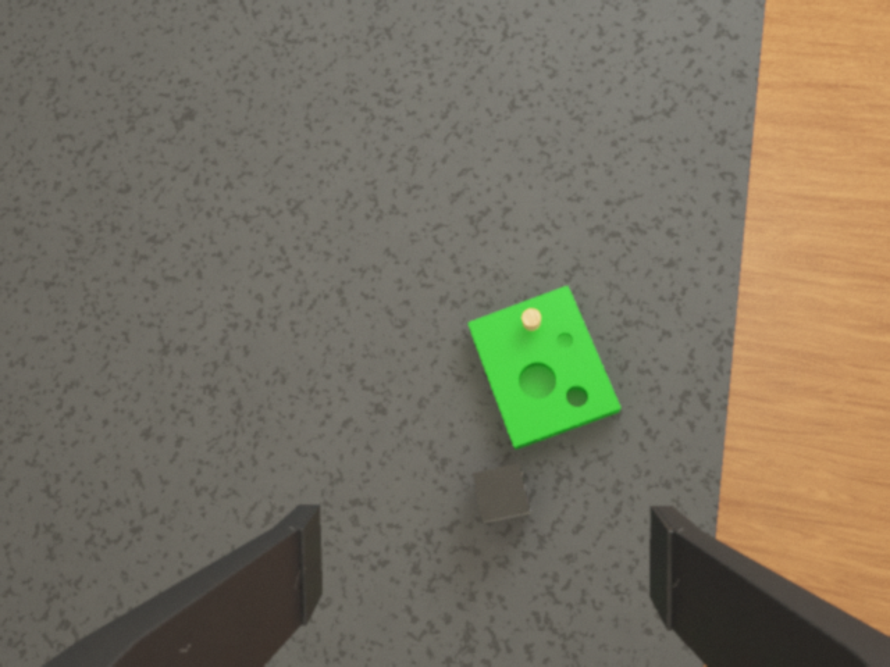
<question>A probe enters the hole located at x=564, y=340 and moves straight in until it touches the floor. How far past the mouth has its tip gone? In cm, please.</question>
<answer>0.4</answer>
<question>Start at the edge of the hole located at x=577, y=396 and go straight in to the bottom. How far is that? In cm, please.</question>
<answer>1.5</answer>
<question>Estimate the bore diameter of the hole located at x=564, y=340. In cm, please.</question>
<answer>1.2</answer>
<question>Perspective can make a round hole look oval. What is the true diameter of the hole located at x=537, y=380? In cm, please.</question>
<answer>2.8</answer>
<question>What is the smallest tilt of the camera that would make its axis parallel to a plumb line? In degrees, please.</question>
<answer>18</answer>
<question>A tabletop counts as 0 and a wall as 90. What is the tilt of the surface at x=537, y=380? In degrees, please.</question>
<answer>0</answer>
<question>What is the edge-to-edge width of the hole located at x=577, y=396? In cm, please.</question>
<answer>1.6</answer>
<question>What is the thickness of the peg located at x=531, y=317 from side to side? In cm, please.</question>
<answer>1.4</answer>
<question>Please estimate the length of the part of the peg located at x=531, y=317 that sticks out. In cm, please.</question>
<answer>1.2</answer>
